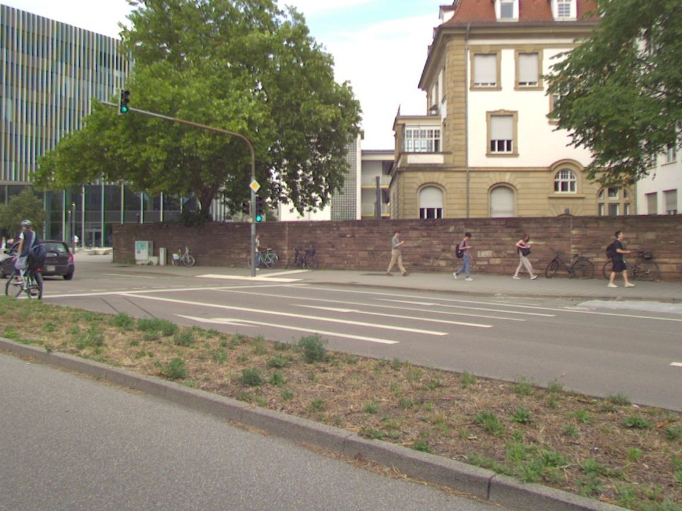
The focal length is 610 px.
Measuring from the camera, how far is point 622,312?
14661 mm

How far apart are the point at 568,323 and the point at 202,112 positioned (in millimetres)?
18934

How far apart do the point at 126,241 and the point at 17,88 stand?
4608cm

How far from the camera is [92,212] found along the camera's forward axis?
75.0 m

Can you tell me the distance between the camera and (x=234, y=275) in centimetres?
2789

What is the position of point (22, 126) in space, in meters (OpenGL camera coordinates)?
(-37.82, 14.91, -70.39)

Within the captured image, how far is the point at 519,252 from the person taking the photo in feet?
73.4

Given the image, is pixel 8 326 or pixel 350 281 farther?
pixel 350 281

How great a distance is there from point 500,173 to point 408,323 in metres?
30.7

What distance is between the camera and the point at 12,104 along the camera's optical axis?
227 feet

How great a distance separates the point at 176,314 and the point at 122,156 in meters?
17.7

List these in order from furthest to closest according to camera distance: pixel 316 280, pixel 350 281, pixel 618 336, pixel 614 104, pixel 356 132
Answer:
1. pixel 356 132
2. pixel 316 280
3. pixel 350 281
4. pixel 614 104
5. pixel 618 336

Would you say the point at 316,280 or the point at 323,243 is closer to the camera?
the point at 316,280

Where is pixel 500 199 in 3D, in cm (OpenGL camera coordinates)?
(1056, 363, -4034)

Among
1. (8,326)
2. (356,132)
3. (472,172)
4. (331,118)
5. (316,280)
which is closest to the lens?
(8,326)

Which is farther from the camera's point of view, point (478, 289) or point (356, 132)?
point (356, 132)

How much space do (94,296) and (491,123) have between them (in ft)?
102

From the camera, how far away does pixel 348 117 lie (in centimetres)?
3320

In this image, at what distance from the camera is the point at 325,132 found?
3283 cm

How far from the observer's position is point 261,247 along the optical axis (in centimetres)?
3020

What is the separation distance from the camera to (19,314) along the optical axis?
1035cm

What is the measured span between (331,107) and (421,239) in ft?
31.6

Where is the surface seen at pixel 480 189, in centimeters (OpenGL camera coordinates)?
(912, 422, -3994)
